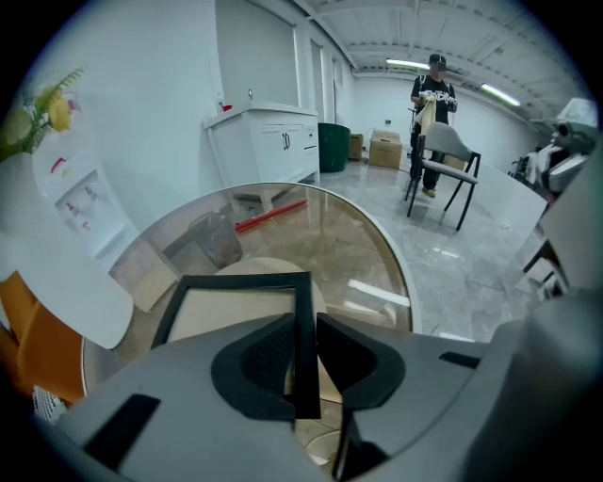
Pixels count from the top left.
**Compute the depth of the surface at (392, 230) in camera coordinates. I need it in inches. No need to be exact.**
34 inches, roughly.

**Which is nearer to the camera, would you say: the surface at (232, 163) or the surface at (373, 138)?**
The surface at (232, 163) sits closer.

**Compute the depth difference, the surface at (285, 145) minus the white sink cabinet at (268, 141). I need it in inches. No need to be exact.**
The surface at (285, 145) is farther by 6 inches.

